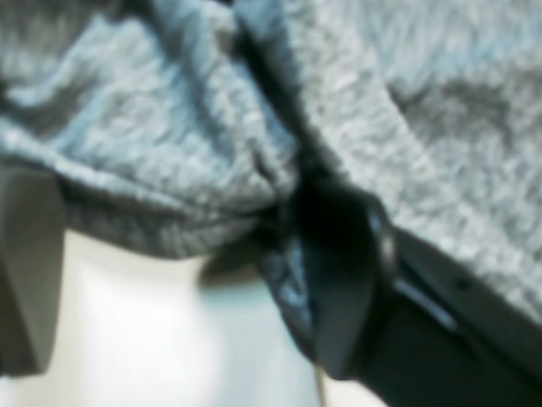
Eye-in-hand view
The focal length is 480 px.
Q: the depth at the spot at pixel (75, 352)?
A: 10.8 centimetres
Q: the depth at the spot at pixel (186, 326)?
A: 11.5 centimetres
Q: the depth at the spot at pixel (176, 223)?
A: 10.5 centimetres
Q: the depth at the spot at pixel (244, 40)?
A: 11.5 centimetres
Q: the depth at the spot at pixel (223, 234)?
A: 11.3 centimetres
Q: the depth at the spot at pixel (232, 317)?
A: 11.8 centimetres
